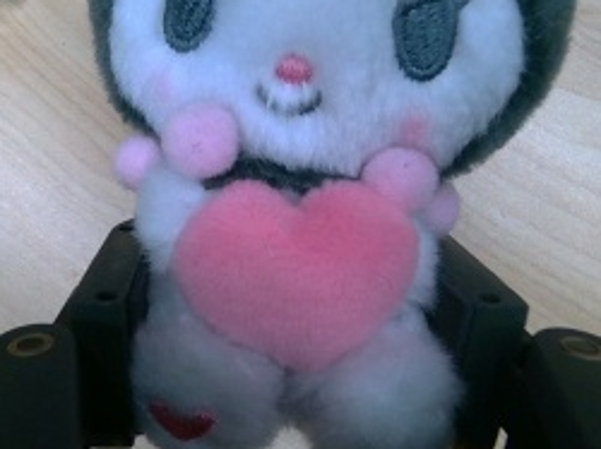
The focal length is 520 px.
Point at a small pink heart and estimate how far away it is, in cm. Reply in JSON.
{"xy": [292, 270], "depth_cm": 7.0}
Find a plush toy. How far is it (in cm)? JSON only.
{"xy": [284, 219], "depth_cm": 7.1}
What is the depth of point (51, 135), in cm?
19.7
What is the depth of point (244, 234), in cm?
7.1
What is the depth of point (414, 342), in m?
0.075
